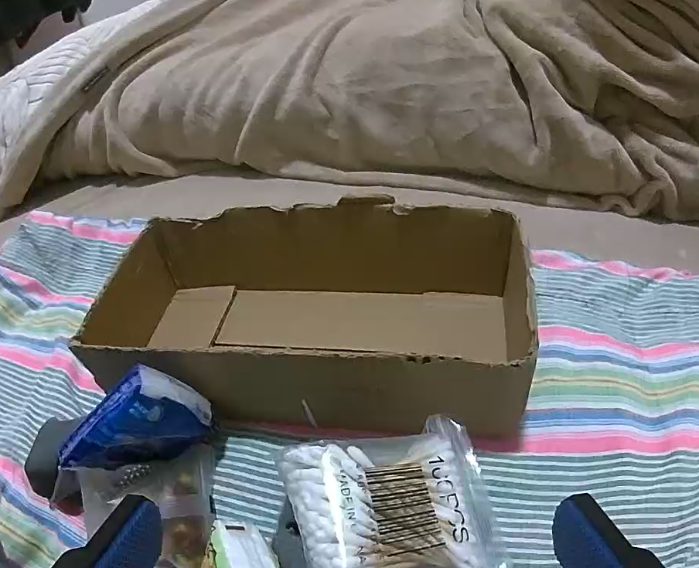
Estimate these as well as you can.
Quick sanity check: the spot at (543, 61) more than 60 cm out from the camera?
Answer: no
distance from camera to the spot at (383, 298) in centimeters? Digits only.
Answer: 32.5
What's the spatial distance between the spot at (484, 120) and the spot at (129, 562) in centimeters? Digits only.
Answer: 46.1
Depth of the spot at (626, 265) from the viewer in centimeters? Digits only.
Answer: 33.0
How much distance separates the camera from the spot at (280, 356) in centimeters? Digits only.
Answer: 21.1
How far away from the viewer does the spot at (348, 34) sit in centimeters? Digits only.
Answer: 48.5
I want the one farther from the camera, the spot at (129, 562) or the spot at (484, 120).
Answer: spot at (484, 120)
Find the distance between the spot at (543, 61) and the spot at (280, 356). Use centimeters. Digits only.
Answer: 39.7
